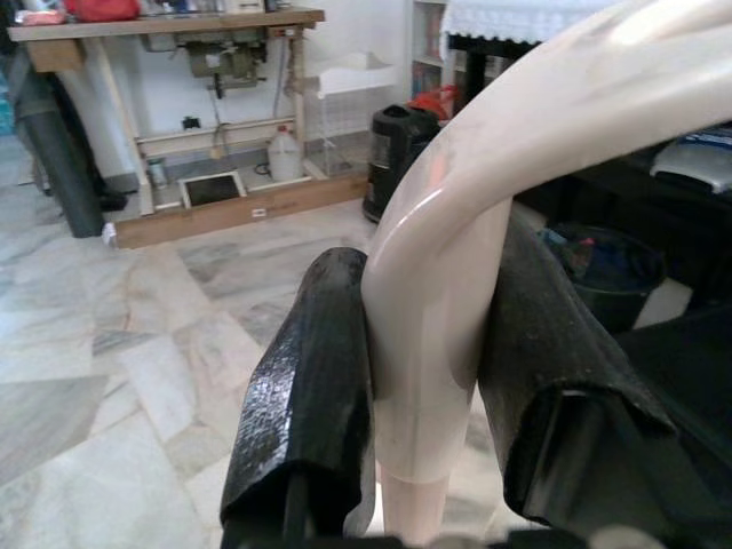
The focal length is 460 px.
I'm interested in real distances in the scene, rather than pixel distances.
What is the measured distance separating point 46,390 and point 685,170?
4.784 feet

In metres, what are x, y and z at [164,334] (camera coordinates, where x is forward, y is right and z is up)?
(1.234, -0.543, -0.190)

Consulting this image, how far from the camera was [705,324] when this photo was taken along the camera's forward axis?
866mm

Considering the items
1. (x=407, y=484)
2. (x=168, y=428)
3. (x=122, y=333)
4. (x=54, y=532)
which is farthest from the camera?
(x=122, y=333)

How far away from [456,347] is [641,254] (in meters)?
1.098

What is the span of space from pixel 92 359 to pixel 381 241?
131.8 cm

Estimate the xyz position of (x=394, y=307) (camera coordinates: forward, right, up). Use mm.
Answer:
(67, 4, -6)

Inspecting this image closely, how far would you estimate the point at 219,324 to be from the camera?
1.263m

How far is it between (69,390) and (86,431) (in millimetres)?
154

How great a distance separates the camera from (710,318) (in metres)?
0.879

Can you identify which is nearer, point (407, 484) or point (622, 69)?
point (622, 69)

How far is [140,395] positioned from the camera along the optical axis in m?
1.056

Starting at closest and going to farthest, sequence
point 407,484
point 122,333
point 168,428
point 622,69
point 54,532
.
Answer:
1. point 622,69
2. point 407,484
3. point 54,532
4. point 168,428
5. point 122,333

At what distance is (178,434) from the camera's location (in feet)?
3.162

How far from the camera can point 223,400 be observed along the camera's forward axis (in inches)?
40.77

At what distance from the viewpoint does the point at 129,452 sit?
93.1 cm

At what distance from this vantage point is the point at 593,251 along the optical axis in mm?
1005

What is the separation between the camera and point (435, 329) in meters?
0.068

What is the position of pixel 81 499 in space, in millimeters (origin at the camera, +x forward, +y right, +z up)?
(853, -529, -439)

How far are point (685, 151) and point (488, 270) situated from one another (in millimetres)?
1091

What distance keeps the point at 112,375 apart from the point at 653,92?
1.267 meters

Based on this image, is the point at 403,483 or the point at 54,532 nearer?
the point at 403,483
